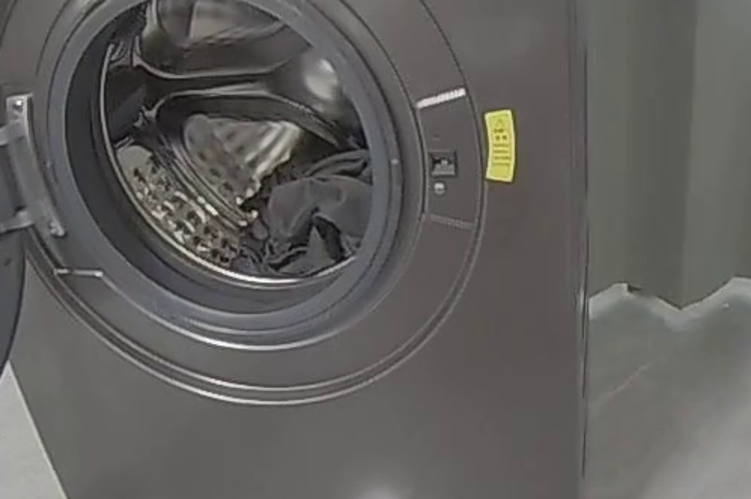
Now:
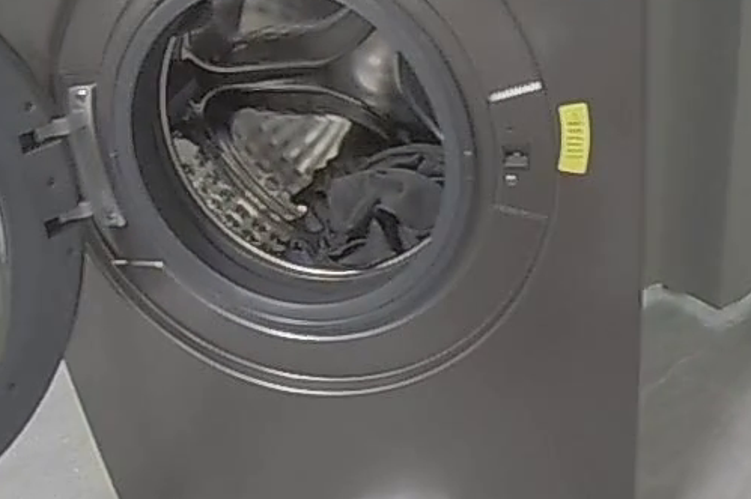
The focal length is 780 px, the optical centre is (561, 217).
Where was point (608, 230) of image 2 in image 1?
[544, 237]
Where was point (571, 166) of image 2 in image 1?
[498, 173]
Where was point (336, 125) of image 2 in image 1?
[288, 131]
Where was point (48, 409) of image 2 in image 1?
out of view
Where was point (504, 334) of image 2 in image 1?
[439, 344]
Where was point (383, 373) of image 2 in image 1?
[320, 382]
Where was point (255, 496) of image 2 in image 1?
out of view
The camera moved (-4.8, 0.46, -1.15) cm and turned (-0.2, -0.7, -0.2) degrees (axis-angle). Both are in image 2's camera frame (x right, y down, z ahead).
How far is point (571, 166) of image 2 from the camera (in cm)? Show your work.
In image 1: (498, 173)
Lens distortion: small
Without the rotation = (498, 173) rotated by (0.2, 0.7, 0.2) degrees = (508, 170)
Parallax in x = 508 - 571 = -63 px
Pixels from centre = 508 - 561 = -53 px
Depth = (focal length * move right - pixels from centre * move ahead) / parallax = (780 * (-4.8) - (-53) * (-1.15)) / (-63) = (-3744 - 60.95) / (-63) = -3804.95 / (-63) = 60.4 cm
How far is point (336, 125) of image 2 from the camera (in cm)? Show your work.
In image 1: (288, 131)
Lens distortion: too large to triangulate
Depth by eye ≈ 92.7 cm
